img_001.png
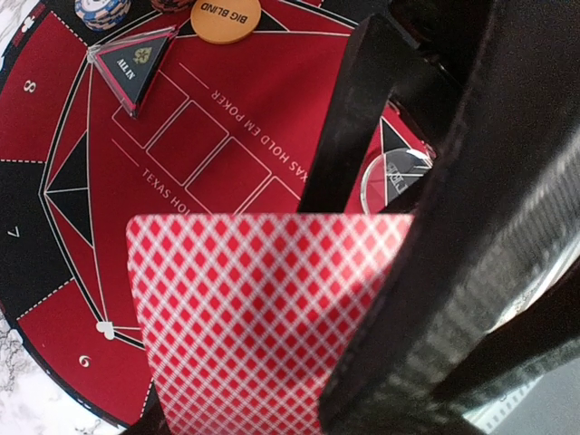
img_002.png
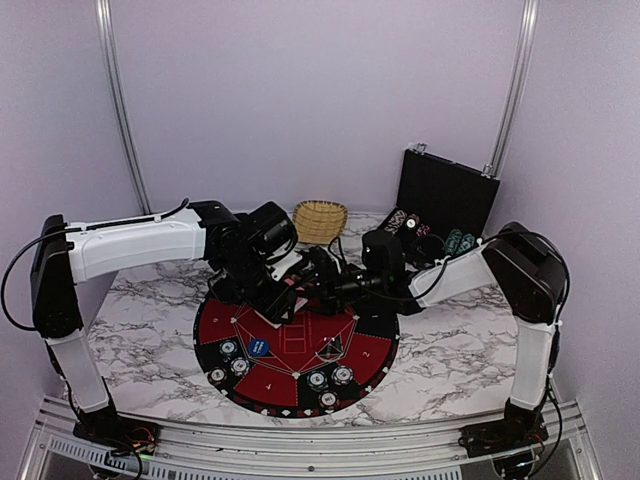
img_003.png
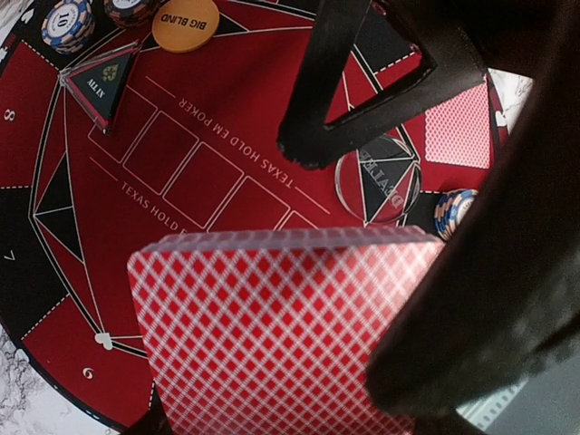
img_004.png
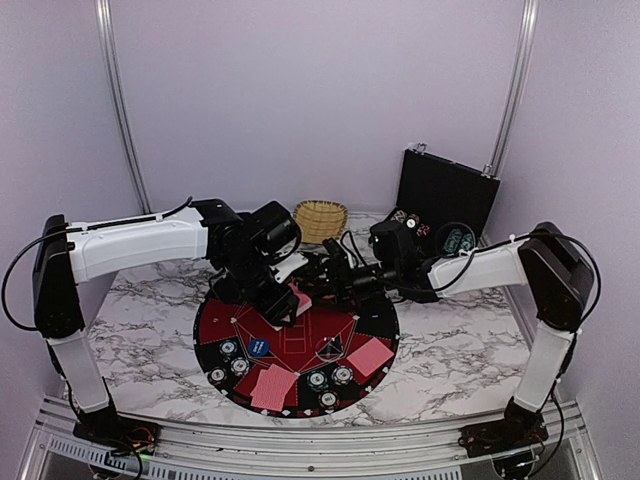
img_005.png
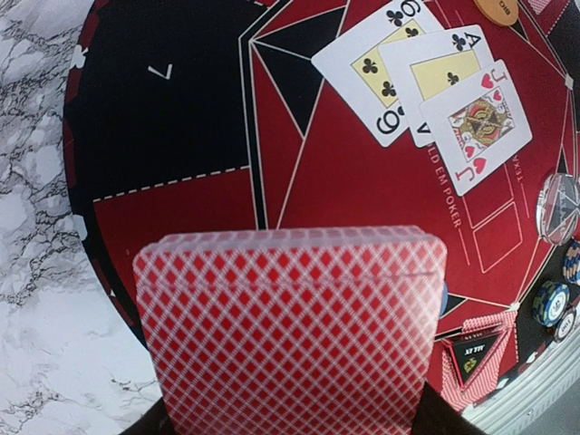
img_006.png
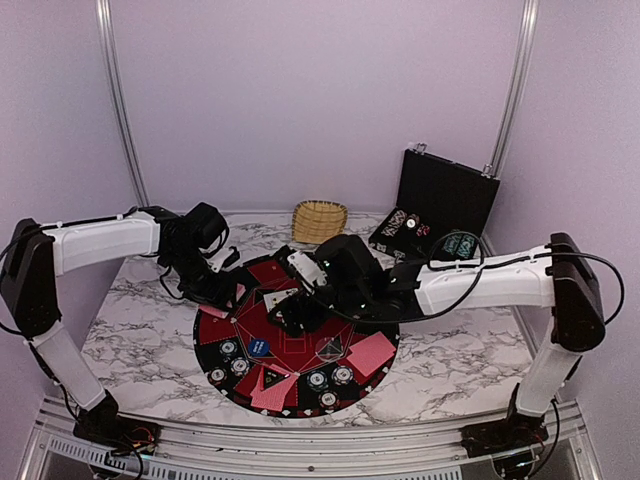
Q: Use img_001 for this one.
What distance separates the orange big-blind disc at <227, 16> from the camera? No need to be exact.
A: 172 millimeters
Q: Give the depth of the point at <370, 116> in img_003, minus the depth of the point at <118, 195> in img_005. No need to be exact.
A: -54 millimeters
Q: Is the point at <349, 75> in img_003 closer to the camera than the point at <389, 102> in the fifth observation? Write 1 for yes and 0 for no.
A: 0
